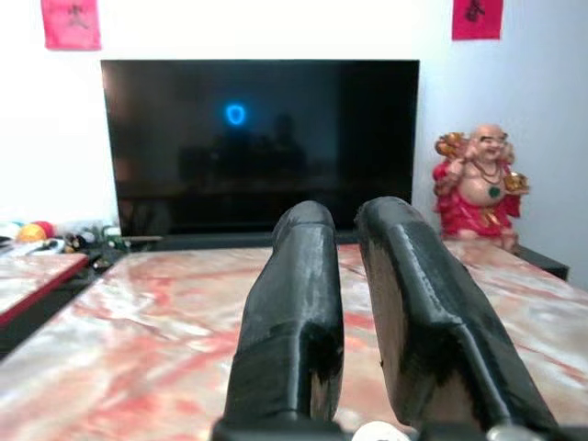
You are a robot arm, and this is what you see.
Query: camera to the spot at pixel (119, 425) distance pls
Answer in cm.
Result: roughly 35.6 cm
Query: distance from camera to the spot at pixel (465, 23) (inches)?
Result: roughly 52.0 in
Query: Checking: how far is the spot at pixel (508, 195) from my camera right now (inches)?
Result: roughly 51.2 in
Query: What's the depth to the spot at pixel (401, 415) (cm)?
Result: roughly 7.9 cm
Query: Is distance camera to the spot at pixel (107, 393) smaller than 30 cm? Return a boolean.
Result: false
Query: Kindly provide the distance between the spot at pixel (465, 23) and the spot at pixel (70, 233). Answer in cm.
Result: roughly 168.5 cm
